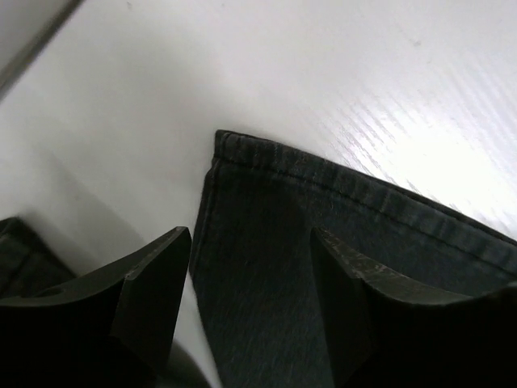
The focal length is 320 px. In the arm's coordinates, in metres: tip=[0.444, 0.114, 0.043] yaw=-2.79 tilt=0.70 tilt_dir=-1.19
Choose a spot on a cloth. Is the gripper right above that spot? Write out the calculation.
Cloth: pixel (268, 191)
Going straight down, the gripper lands at: (250, 221)
Offset right in the picture ≈ 0.009 m
Offset up in the picture ≈ 0.016 m
Picture right, in the arm's axes = (cos(yaw), sin(yaw)) = (cos(-2.79), sin(-2.79)) = (-0.939, -0.344)
Picture up, in the arm's axes = (-sin(yaw), cos(yaw)) = (0.344, -0.939)
Move = offset right · picture right + offset up · picture up = 0.009 · (-0.939, -0.344) + 0.016 · (0.344, -0.939) = (-0.003, -0.018) m
New position = tip + move = (0.444, 0.114) + (-0.003, -0.018) = (0.441, 0.096) m
Distance to move = √((-0.003)² + (-0.018)²) = 0.018 m
Lined up (within 0.02 m)? 0.018 < 0.02, so yes
